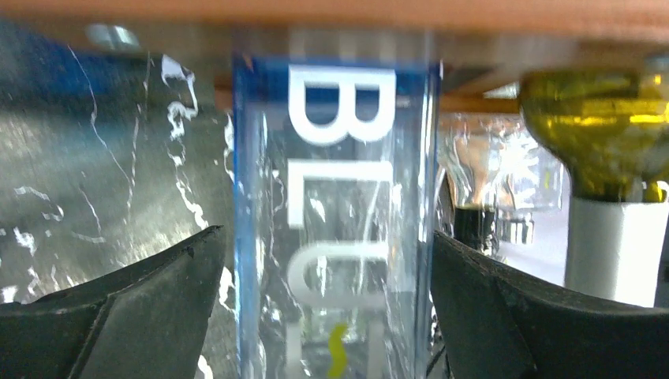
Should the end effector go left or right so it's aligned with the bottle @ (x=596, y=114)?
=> right
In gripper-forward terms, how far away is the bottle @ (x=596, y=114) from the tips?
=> approximately 10 mm
